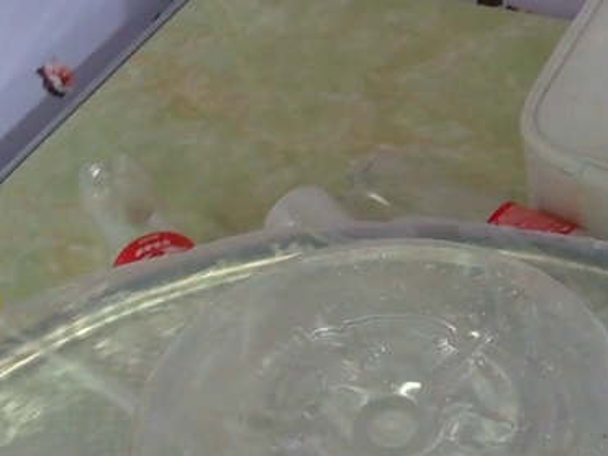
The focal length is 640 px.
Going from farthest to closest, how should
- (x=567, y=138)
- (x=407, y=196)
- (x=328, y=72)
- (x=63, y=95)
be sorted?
(x=63, y=95)
(x=328, y=72)
(x=407, y=196)
(x=567, y=138)

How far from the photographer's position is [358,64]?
0.595 m

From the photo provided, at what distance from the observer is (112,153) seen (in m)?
0.634

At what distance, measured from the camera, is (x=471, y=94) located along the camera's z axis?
1.722 feet

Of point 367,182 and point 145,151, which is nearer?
point 367,182

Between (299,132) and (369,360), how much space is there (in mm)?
481

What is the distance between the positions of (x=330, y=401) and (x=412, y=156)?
43.1cm

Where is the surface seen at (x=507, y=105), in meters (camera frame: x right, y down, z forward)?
(0.164, -0.099, 0.504)

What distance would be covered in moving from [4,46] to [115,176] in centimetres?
22.9

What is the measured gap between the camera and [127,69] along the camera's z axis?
2.339 ft

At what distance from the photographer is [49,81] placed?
76.5 cm

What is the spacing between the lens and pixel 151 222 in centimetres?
55.7

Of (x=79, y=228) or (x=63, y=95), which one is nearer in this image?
(x=79, y=228)

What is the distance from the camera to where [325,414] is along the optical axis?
8.9 cm

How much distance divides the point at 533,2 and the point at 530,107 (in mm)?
250

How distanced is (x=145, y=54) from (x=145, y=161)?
0.168 metres

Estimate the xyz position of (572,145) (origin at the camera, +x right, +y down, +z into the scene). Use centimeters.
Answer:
(15.2, -4.7, 34.8)

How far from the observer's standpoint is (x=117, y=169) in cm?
61.1

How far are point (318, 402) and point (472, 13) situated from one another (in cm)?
56.6

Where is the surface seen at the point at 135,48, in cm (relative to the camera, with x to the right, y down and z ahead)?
(-18.8, -20.2, 75.4)

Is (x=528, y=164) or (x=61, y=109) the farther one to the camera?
(x=61, y=109)

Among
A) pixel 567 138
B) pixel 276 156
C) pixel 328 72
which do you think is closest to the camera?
pixel 567 138

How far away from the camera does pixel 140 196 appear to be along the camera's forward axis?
580 mm
